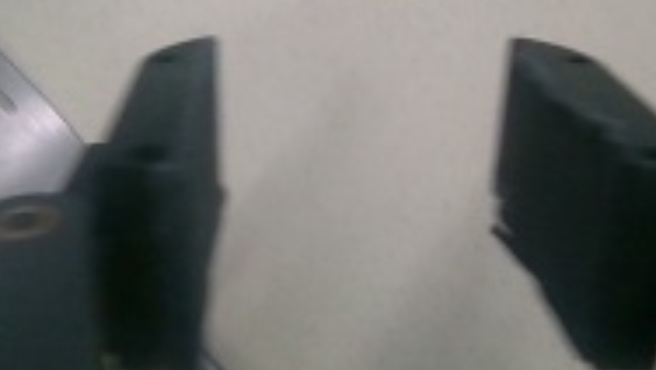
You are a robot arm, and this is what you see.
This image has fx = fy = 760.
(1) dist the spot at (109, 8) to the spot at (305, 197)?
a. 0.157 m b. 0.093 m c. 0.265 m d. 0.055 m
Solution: d
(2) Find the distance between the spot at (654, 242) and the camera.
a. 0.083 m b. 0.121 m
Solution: a
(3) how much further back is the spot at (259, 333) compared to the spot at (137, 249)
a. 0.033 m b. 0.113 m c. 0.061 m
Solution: c
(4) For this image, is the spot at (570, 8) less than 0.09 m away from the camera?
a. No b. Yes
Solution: a
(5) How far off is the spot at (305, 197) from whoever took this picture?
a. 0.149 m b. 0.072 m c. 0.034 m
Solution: a
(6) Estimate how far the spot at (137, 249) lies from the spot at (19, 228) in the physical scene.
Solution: 0.013 m
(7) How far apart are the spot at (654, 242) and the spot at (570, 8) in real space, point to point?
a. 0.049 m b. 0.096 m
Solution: b
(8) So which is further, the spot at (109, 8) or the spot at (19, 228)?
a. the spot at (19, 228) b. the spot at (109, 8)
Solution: b
